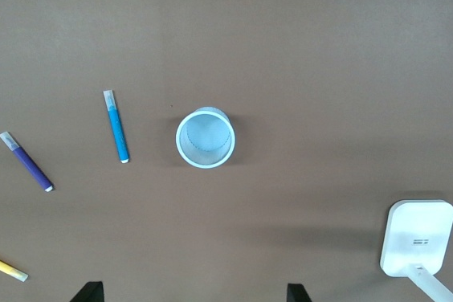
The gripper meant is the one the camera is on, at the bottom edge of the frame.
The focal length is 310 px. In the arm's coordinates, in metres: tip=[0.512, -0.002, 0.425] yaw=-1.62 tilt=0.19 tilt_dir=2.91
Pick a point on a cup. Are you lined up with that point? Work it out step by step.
Cup: pixel (206, 136)
Spot straight below the gripper: (219, 141)
Gap right in the picture ≈ -0.024 m
Gap up in the picture ≈ 0.011 m
Picture right, in the arm's axes = (cos(yaw), sin(yaw)) = (cos(-1.62), sin(-1.62)) = (-0.049, -0.999)
Picture up, in the arm's axes = (-sin(yaw), cos(yaw)) = (0.999, -0.049)
Move = gap right × picture right + gap up × picture up = -0.024 × (-0.049, -0.999) + 0.011 × (0.999, -0.049) = (0.012, 0.023) m
Target = tip + move = (0.512, -0.002) + (0.012, 0.023) = (0.524, 0.021) m
Distance to move = √(0.012² + 0.023²) = 0.026 m
Lined up (within 0.02 m)? 0.026 ≥ 0.02, so no
